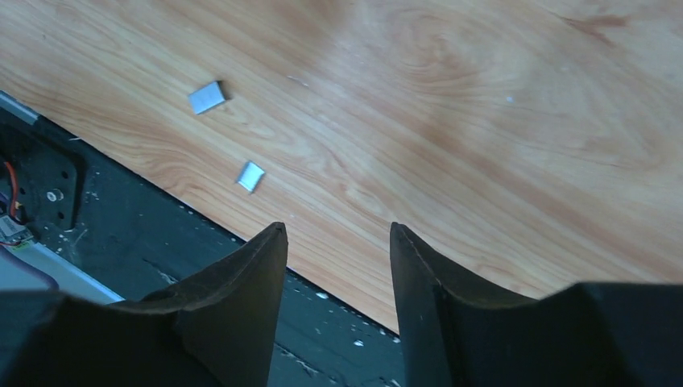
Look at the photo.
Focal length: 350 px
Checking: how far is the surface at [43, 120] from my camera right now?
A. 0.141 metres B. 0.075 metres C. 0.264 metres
C
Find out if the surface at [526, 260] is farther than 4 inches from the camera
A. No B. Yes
B
